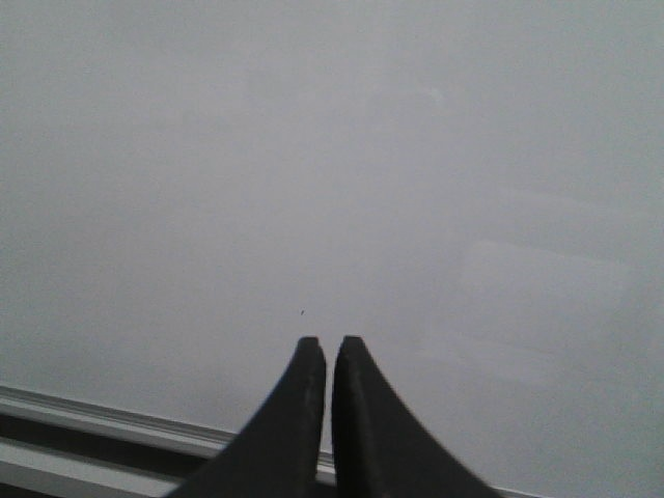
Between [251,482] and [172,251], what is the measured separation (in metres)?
0.232

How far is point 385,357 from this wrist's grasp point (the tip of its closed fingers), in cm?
16.9

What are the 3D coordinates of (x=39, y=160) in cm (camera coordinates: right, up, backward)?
(-15.8, 3.7, -27.8)

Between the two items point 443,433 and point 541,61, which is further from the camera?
point 443,433

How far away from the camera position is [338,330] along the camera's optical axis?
0.914 feet

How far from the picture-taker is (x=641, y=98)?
231 mm

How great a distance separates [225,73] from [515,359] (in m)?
0.208

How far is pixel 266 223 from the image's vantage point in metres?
0.269

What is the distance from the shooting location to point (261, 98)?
25.4 cm

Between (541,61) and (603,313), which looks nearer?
(541,61)

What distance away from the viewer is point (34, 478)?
0.334 meters

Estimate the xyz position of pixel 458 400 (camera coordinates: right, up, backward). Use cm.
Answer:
(6.8, -9.4, -27.9)

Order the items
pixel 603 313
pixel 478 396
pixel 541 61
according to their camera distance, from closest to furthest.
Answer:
pixel 541 61, pixel 603 313, pixel 478 396

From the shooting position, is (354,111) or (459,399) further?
(459,399)

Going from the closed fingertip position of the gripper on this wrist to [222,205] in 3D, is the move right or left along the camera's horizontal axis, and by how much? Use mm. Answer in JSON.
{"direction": "left", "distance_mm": 58}

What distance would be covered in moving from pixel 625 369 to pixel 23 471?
368 millimetres

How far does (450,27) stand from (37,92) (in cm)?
21.1

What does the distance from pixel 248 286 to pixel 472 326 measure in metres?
0.121

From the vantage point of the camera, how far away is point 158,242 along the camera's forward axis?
281 mm

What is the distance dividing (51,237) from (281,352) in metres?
0.144

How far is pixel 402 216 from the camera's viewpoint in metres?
0.258

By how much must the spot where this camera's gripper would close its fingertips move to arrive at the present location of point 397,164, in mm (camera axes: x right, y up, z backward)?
(33, 65, -136)

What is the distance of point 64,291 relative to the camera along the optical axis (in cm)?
29.6

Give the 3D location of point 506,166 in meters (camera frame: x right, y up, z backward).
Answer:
(0.083, 0.030, -0.246)

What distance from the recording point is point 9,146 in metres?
0.279

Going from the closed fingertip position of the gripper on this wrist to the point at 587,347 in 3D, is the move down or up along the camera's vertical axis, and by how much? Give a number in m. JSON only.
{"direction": "down", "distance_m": 0.027}

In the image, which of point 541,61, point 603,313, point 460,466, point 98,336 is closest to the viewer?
point 460,466
